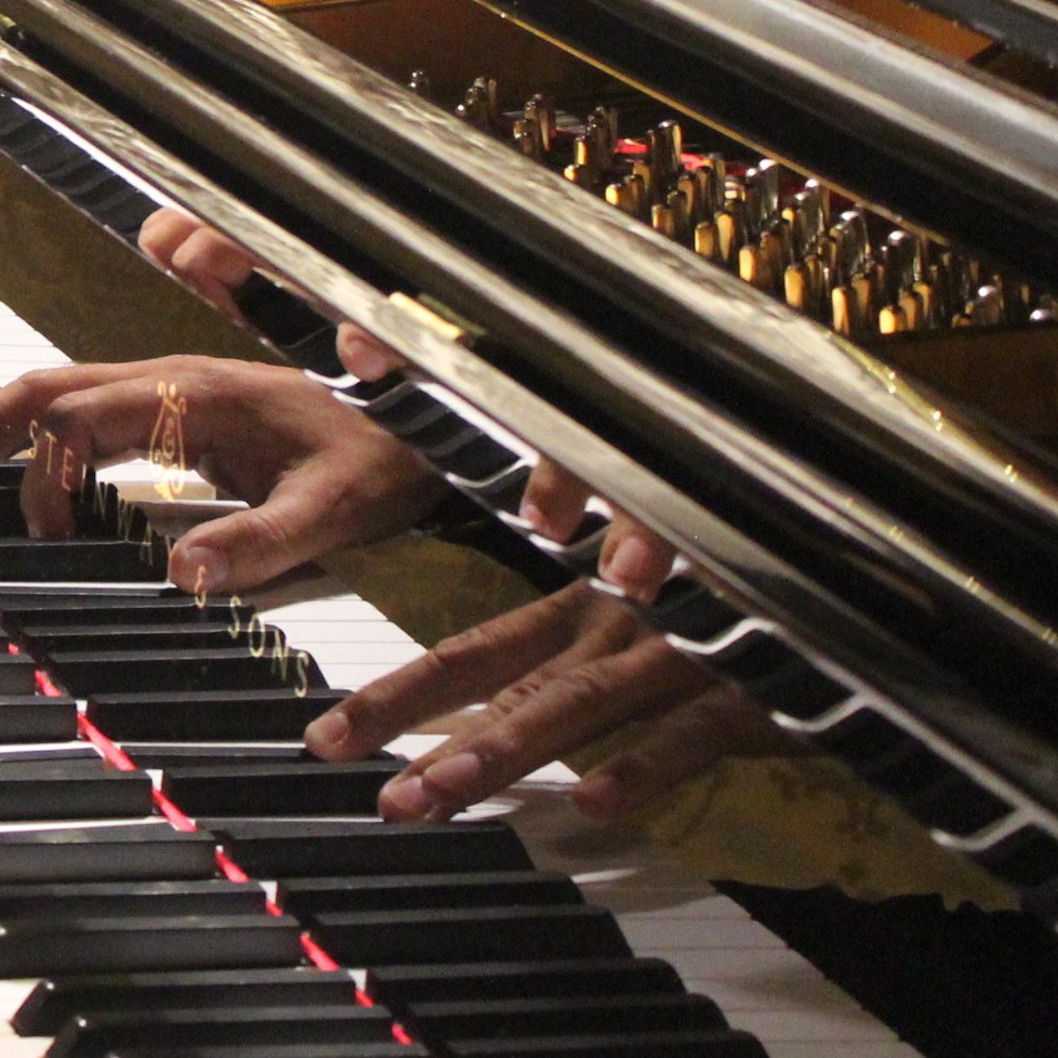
depth from camera for the black piano key at (177,994)
A) 0.41 metres B) 3.49 metres C) 0.84 metres D) 1.71 metres
=> C
The black piano key at (177,994) — how wide is it in reality in m? Roughly is fine.
=> 0.01 metres.
What's the end-to-end length of the black piano key at (177,994)?
A) 0.17 metres B) 0.09 metres C) 0.04 metres D) 0.35 metres
=> B
